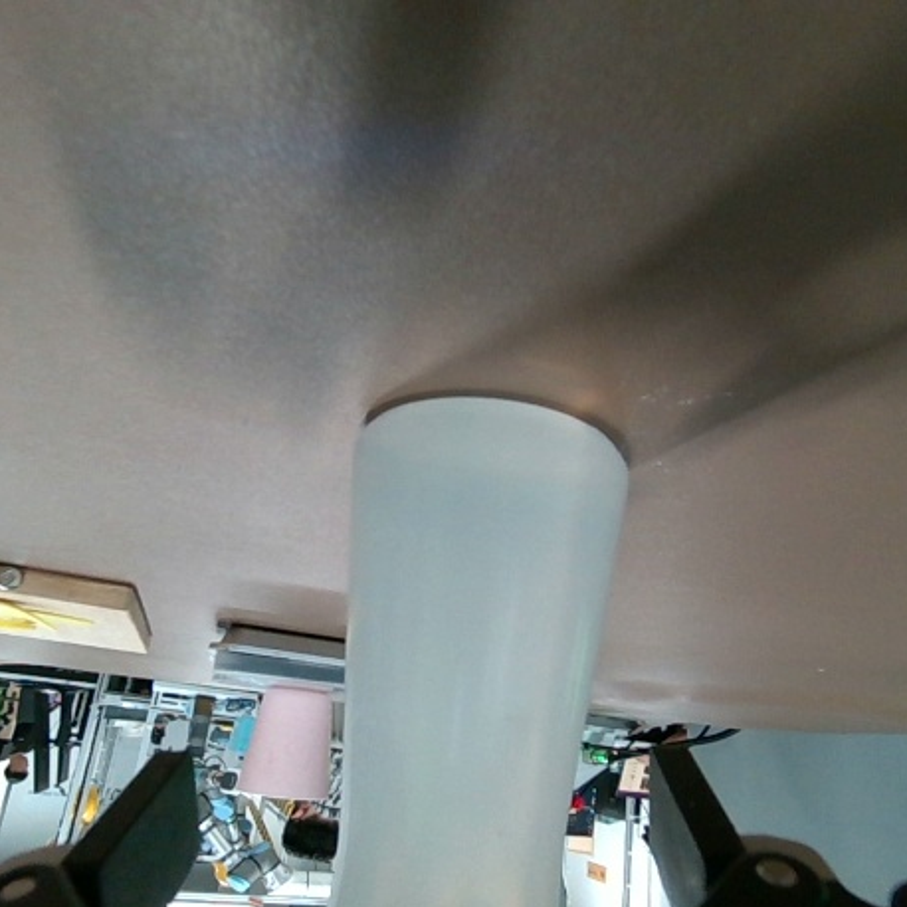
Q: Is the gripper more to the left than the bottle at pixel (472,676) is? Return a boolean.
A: true
